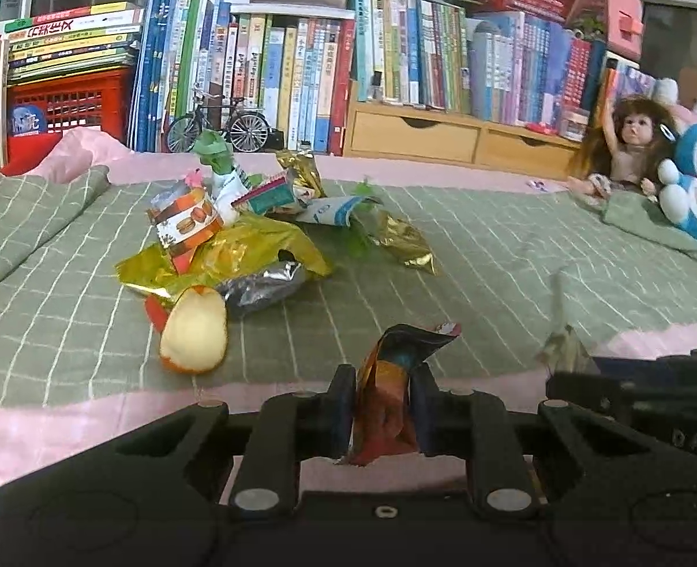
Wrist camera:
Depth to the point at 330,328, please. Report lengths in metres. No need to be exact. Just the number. 0.28
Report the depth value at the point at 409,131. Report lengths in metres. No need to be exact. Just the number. 0.70
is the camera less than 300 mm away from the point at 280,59 no
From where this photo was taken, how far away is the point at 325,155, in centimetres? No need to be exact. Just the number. 68
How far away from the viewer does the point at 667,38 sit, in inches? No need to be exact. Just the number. 27
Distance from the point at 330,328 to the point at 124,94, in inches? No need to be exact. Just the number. 21
